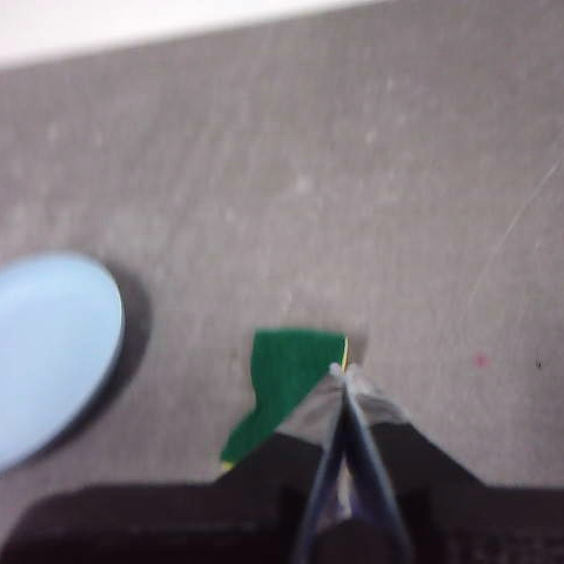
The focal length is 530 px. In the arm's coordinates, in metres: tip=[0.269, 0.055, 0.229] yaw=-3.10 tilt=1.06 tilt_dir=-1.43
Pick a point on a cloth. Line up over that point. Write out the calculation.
Cloth: pixel (280, 394)
Where the gripper would land: below the picture
Gap right in the picture ≈ -0.074 m
Gap up in the picture ≈ 0.097 m
Picture right, in the arm's axes = (cos(yaw), sin(yaw)) = (cos(-3.10), sin(-3.10)) = (-0.999, -0.042)
Picture up, in the arm's axes = (-sin(yaw), cos(yaw)) = (0.042, -0.999)
Move = gap right · picture right + gap up · picture up = -0.074 · (-0.999, -0.042) + 0.097 · (0.042, -0.999) = (0.078, -0.094) m
New position = tip + move = (0.269, 0.055) + (0.078, -0.094) = (0.347, -0.039) m
Length of the move = √(0.078² + (-0.094)²) = 0.122 m
Lined up already (within 0.02 m)? 0.122 ≥ 0.02, so no
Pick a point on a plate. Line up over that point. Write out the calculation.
Plate: pixel (31, 354)
Where the gripper would land: below the picture
Gap right in the picture ≈ -0.303 m
Gap up in the picture ≈ 0.170 m
Picture right, in the arm's axes = (cos(yaw), sin(yaw)) = (cos(-3.10), sin(-3.10)) = (-0.999, -0.042)
Picture up, in the arm's axes = (-sin(yaw), cos(yaw)) = (0.042, -0.999)
Move = gap right · picture right + gap up · picture up = -0.303 · (-0.999, -0.042) + 0.170 · (0.042, -0.999) = (0.310, -0.157) m
New position = tip + move = (0.269, 0.055) + (0.310, -0.157) = (0.579, -0.102) m
Length of the move = √(0.310² + (-0.157)²) = 0.347 m
Lined up already (within 0.02 m)? 0.347 ≥ 0.02, so no
